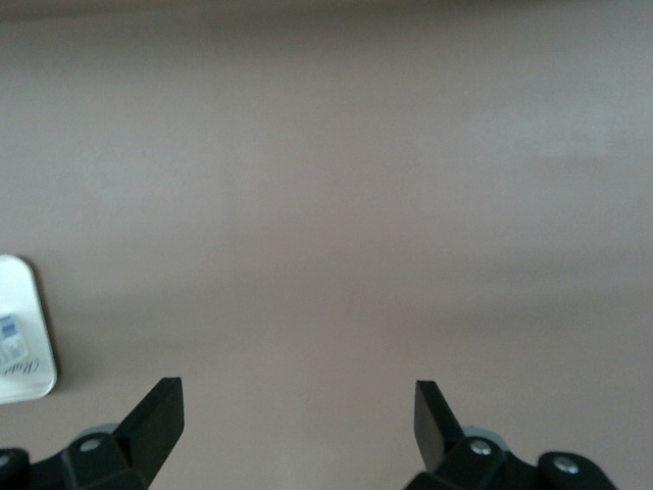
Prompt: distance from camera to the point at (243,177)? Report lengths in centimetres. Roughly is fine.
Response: Approximately 56 centimetres

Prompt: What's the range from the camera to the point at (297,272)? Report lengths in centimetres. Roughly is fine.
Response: Approximately 58 centimetres

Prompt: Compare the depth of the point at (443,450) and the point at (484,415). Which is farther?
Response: The point at (484,415)

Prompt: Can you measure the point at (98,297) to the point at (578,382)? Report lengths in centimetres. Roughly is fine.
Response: Approximately 73 centimetres

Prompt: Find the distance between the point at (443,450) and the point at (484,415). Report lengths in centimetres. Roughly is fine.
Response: Approximately 56 centimetres

